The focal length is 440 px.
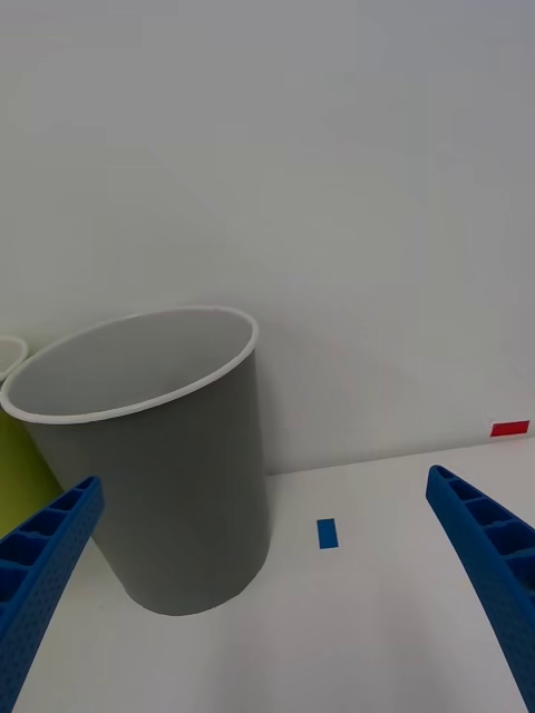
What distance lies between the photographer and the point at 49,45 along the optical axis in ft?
1.194

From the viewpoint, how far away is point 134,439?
0.284 metres

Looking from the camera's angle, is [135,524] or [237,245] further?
[237,245]

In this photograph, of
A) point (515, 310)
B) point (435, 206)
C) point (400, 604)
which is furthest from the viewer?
point (515, 310)

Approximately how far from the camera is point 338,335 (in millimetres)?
475

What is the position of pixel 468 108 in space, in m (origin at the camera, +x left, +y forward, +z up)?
(-0.182, 0.384, 0.223)

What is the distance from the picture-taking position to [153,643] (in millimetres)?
368

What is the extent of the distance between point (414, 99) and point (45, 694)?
22.89 inches

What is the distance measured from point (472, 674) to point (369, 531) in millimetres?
146

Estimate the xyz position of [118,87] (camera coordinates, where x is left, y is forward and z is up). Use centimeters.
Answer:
(12.5, 37.5, 23.6)

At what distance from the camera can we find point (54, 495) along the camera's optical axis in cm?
43.0

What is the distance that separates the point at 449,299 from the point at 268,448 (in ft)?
0.880

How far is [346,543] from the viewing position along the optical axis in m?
0.432

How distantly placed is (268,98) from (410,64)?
0.408 ft

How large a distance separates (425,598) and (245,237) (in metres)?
0.363

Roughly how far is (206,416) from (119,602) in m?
0.237

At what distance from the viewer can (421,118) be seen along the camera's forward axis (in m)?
0.387

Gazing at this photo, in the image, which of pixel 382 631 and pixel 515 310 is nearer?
pixel 382 631

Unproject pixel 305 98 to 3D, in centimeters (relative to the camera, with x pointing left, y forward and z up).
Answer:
(-3.8, 38.0, 22.9)

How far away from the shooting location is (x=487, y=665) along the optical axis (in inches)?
12.41

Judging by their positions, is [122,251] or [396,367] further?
[396,367]

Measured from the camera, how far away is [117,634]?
0.379m

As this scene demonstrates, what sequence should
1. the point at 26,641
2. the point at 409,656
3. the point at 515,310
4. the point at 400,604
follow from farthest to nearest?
the point at 515,310, the point at 400,604, the point at 409,656, the point at 26,641
